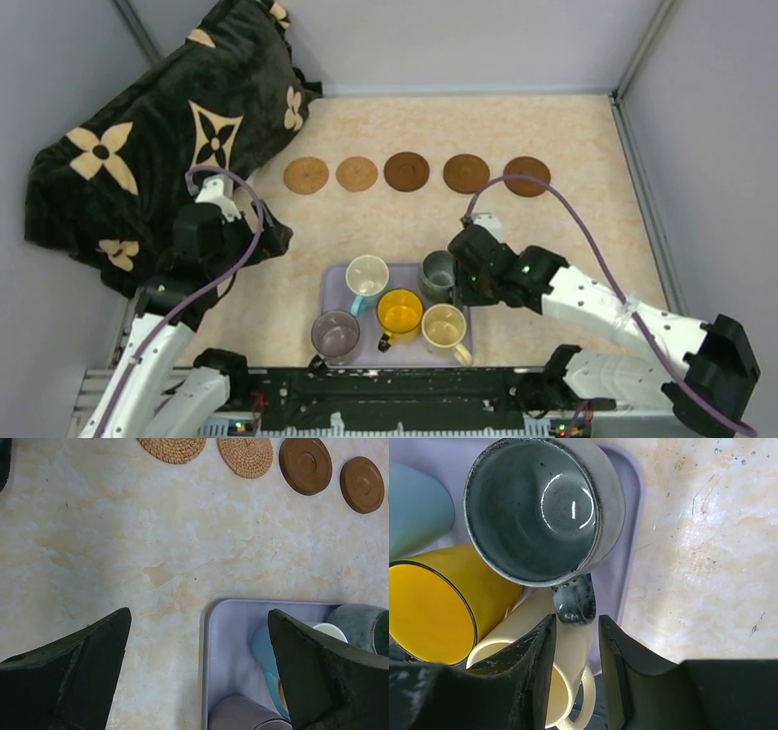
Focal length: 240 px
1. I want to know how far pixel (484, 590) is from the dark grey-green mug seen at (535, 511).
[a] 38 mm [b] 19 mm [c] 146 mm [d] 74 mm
d
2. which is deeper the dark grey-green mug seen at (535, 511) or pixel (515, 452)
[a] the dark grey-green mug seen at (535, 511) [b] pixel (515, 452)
a
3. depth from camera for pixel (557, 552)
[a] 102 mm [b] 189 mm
b
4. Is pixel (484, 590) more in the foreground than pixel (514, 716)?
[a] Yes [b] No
b
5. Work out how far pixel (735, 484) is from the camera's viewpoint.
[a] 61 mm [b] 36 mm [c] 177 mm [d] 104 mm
c
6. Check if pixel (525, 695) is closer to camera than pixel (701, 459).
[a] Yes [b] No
a
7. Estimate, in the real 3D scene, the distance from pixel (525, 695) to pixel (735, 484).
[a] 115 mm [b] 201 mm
b
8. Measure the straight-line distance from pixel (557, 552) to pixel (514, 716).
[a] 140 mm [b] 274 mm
a
